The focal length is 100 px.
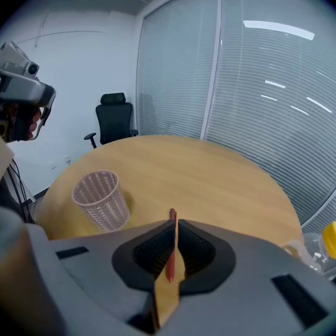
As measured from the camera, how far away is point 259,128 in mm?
448

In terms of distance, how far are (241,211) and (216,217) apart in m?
0.09

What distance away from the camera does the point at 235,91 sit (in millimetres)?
472

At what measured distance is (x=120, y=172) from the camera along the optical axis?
33.7 centimetres

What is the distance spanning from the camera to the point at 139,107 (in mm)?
1229

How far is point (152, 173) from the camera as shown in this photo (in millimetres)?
341

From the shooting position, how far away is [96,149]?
0.49 metres

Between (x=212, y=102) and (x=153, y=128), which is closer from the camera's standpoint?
(x=212, y=102)

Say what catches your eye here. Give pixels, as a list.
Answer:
- red pen [170,270]
- pink mesh cup [100,199]

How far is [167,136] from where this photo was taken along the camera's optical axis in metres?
0.72

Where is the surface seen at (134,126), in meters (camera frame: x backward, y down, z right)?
(-1.415, -0.627, -0.505)

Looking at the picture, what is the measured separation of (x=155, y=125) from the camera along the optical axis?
3.706ft

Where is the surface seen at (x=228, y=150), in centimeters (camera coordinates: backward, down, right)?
(-59.0, -11.8, 39.8)

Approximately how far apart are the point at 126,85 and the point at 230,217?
71.84 inches

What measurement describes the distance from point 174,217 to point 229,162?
413 millimetres

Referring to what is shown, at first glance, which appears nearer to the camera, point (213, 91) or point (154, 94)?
point (213, 91)

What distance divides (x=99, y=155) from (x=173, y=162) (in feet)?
1.17

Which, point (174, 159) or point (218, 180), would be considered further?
point (174, 159)
